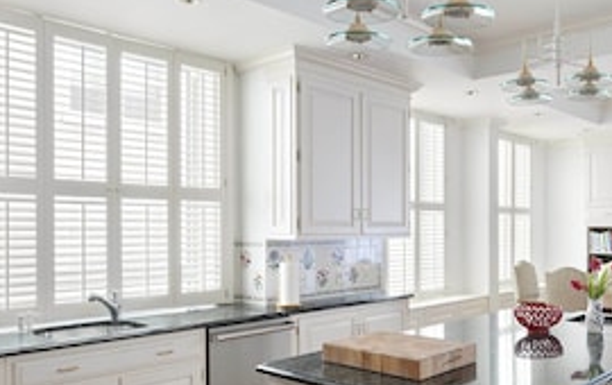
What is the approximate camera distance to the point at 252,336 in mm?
3966

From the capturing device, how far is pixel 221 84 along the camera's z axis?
4.72 m

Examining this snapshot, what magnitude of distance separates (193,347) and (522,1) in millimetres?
2915

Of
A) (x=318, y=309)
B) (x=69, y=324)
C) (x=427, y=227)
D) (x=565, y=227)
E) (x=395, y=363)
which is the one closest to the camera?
(x=395, y=363)

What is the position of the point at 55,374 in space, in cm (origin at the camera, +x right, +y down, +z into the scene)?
(-116, 88, 321)

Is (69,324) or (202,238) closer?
(69,324)

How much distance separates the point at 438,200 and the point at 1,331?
13.6 feet

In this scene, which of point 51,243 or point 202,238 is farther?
point 202,238

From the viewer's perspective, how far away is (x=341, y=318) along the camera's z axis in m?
4.52

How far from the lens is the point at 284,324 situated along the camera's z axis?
163 inches

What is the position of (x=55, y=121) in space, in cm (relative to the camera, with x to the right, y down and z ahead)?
(-136, -38, 393)

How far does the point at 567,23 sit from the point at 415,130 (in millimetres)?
2066

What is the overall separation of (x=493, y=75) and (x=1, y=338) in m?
3.66

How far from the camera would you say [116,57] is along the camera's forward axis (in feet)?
13.7

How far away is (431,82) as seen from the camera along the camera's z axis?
5054mm

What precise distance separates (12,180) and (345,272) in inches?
95.4

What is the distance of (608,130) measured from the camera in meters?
6.94

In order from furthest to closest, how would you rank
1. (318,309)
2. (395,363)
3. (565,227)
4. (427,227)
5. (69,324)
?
(565,227) → (427,227) → (318,309) → (69,324) → (395,363)

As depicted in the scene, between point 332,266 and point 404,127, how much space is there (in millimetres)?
1229

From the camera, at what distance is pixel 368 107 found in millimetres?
4797

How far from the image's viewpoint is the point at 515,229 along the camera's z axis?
704 centimetres

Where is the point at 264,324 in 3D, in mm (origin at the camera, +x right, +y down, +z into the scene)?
(-238, 833, 4022)

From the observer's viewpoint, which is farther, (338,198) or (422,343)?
(338,198)
